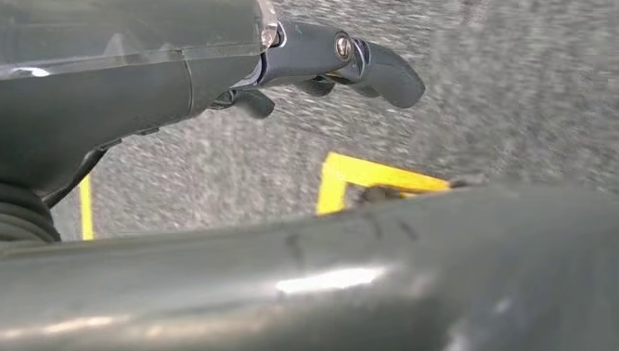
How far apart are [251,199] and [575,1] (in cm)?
58.7

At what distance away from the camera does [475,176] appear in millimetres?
564

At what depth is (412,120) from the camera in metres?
0.592

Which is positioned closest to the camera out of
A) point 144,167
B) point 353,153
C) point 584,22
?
point 584,22

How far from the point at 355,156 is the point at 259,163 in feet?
0.649

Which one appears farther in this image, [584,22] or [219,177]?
[219,177]

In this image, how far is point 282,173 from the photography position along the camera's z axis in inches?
28.93

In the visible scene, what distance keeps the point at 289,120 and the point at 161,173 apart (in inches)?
14.53

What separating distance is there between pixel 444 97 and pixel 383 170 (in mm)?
142

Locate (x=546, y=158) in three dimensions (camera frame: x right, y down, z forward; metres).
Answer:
(0.308, -0.022, 0.516)

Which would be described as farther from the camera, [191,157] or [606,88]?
[191,157]

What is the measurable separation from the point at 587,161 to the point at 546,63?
0.133 m

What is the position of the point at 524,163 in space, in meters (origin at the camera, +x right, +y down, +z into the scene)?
(0.288, -0.015, 0.530)

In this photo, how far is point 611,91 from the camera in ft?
1.526

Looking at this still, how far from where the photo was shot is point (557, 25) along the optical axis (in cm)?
47.7

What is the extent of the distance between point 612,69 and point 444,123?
0.201 m

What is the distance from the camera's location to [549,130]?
19.92 inches

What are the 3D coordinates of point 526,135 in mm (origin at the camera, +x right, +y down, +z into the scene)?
(284, -53, 521)

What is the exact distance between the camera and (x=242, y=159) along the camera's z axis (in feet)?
2.541

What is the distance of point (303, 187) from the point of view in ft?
2.360

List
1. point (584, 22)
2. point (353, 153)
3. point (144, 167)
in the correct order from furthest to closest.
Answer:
point (144, 167) > point (353, 153) > point (584, 22)

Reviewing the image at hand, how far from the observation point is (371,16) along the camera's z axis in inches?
23.01

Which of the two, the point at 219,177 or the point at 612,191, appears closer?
the point at 612,191
